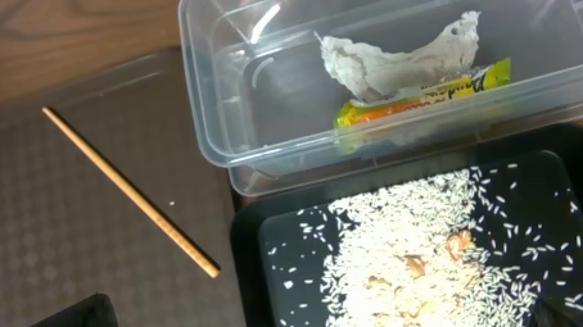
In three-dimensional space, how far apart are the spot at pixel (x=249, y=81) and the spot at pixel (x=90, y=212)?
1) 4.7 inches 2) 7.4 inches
2)
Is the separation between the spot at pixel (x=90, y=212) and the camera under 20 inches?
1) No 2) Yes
2)
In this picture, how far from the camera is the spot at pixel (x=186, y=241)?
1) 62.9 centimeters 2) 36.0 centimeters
2)
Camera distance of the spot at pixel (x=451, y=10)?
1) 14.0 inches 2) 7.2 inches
1)
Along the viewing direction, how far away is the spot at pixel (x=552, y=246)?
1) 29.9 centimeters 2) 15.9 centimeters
1)
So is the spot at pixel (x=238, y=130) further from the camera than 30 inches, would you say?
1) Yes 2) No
2)
